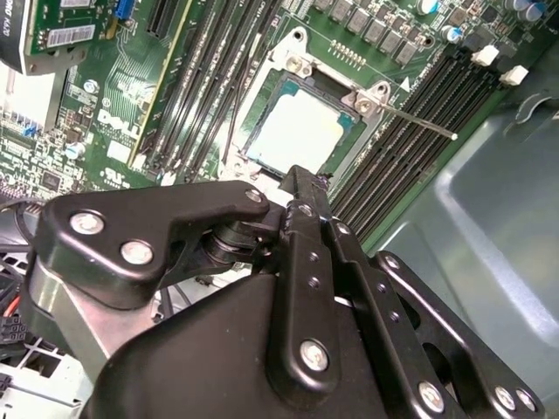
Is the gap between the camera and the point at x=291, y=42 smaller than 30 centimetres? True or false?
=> True
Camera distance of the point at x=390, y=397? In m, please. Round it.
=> That's 0.07 metres.
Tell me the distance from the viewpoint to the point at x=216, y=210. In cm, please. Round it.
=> Approximately 9 centimetres.
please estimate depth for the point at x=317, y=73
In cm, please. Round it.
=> About 19 centimetres.
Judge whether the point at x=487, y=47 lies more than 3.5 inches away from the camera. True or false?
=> True
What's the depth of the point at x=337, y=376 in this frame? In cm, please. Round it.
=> Looks like 6 centimetres.
